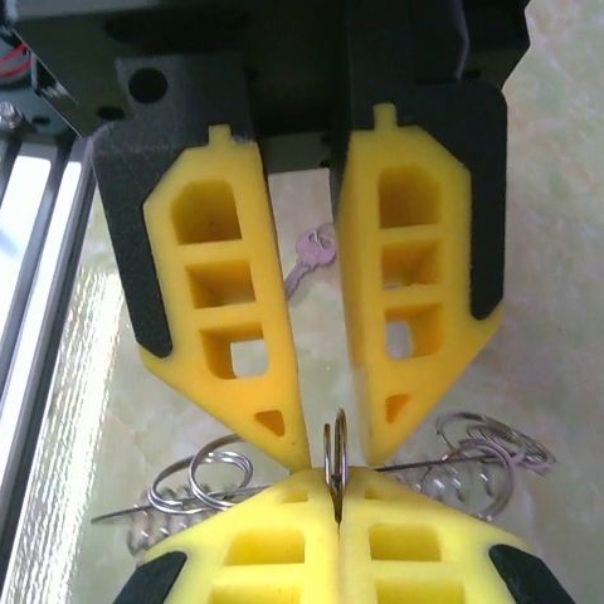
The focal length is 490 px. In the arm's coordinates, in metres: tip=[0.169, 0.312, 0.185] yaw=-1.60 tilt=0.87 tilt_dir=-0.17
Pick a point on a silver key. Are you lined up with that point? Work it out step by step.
Silver key: pixel (311, 256)
Going straight down, the gripper lands at: (281, 515)
Offset right in the picture ≈ 0.015 m
Offset up in the picture ≈ 0.145 m
Picture right, in the arm's axes = (cos(yaw), sin(yaw)) = (cos(-1.60), sin(-1.60)) = (-0.029, -1.000)
Picture up, in the arm's axes = (-sin(yaw), cos(yaw)) = (1.000, -0.029)
Move = offset right × picture right + offset up × picture up = 0.015 × (-0.029, -1.000) + 0.145 × (1.000, -0.029) = (0.145, -0.019) m
Goal = tip + move = (0.169, 0.312) + (0.145, -0.019) = (0.314, 0.293) m
Distance to move = √(0.145² + (-0.019)²) = 0.146 m
Lined up (within 0.02 m)? 0.146 ≥ 0.02, so no
